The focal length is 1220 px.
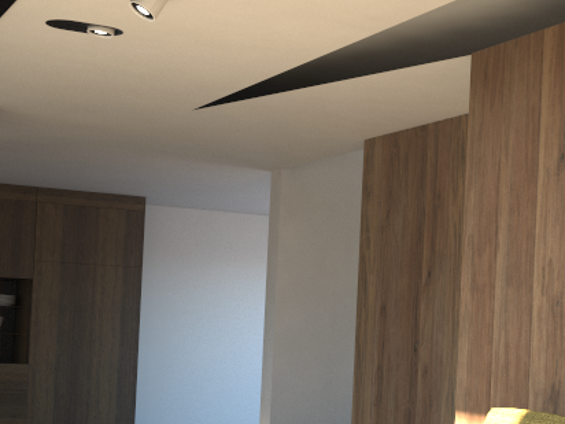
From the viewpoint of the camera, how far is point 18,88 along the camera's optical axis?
7.37 m

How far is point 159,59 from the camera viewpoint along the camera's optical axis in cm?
631

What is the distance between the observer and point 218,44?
231 inches

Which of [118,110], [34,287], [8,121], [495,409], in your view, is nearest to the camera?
[495,409]

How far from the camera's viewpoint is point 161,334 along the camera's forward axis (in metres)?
14.3

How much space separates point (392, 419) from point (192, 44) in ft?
9.96

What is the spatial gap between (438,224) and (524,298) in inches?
93.3

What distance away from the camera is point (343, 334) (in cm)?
1040

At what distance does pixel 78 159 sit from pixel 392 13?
589 cm

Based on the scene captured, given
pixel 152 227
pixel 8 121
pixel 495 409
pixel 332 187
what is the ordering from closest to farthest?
pixel 495 409
pixel 8 121
pixel 332 187
pixel 152 227

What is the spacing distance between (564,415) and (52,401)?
8.90m

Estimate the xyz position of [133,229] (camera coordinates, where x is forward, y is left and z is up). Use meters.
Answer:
(13.33, 1.58, -0.20)

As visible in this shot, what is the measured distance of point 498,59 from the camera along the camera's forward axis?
546 centimetres

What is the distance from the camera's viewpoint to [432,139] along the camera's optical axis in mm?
7605

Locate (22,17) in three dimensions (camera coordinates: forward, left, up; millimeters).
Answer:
(5608, 1135, 851)

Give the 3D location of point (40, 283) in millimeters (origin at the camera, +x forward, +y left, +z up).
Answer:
(12905, 2487, -750)

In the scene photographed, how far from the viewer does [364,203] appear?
8.42 meters

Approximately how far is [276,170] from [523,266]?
548cm

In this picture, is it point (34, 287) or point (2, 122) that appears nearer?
point (2, 122)

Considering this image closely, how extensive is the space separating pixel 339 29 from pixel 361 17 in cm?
25

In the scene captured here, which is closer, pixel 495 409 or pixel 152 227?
pixel 495 409

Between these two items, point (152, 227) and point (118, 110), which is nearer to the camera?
point (118, 110)

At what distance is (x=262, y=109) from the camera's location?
7.54m
